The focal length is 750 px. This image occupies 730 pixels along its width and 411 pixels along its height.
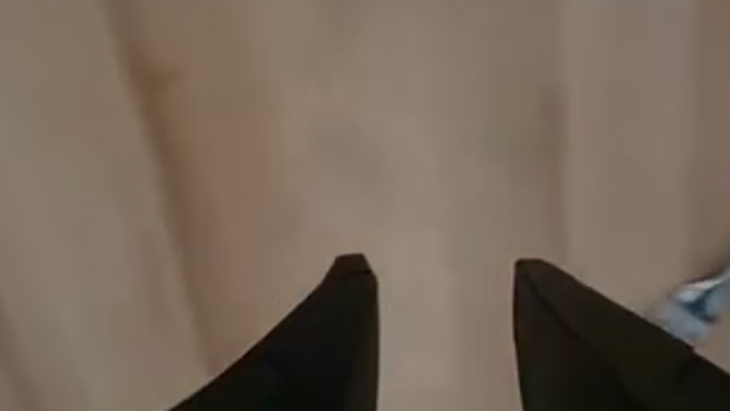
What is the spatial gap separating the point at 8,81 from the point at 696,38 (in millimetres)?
221

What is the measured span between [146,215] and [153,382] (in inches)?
2.63

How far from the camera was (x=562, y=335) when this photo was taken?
0.09m

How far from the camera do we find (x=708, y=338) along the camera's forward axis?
291mm

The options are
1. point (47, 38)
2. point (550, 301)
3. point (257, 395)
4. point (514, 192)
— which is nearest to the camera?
point (257, 395)

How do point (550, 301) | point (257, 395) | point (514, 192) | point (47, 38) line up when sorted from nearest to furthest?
1. point (257, 395)
2. point (550, 301)
3. point (47, 38)
4. point (514, 192)

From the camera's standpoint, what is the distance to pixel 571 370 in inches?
3.27

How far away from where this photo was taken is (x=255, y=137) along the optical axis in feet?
0.81

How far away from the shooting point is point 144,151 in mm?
245

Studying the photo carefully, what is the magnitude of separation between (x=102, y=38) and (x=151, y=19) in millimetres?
16

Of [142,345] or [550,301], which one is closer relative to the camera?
[550,301]

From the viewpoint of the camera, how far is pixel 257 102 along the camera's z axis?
0.24 meters

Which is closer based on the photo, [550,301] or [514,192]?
[550,301]

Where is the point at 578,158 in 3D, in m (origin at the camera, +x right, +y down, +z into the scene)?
(0.074, -0.017, 0.256)

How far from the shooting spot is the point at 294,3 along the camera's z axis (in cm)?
23.0

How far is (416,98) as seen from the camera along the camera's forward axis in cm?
24.4

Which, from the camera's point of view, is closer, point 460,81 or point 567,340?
point 567,340

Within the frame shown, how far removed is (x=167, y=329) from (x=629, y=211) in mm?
171

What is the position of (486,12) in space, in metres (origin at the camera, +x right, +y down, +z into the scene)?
(0.039, -0.061, 0.234)

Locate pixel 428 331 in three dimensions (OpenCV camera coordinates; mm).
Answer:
(24, 47, 280)

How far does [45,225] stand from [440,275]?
136mm

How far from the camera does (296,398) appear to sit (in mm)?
66
